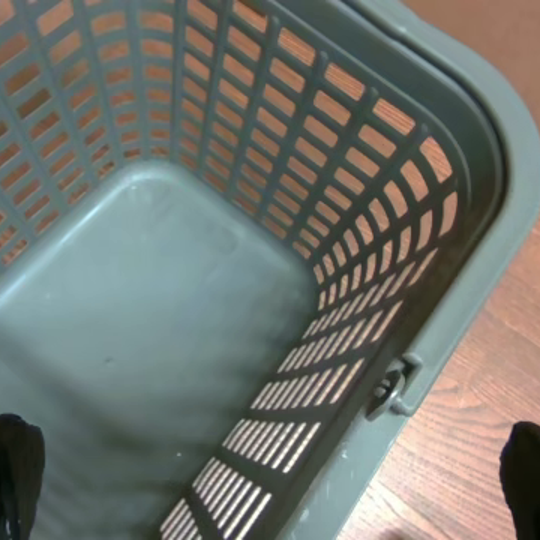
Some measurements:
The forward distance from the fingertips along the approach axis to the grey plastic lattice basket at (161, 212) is 375 mm.
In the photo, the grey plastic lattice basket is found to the left of the gripper.
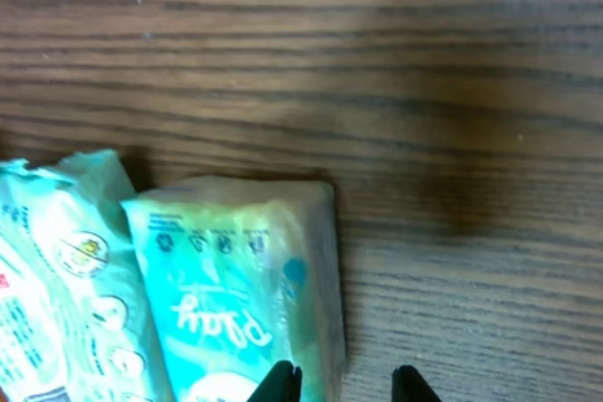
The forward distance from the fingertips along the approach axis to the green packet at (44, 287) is 34 mm.
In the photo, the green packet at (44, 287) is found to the left of the gripper.
